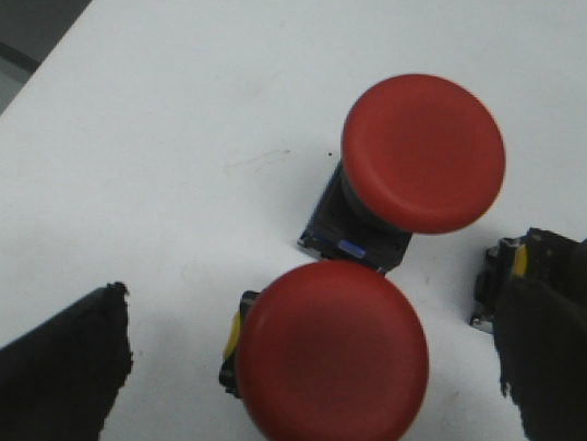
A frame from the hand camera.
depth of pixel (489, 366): 18.5 centimeters
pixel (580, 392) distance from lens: 8.0 centimeters
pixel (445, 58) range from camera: 21.4 centimeters
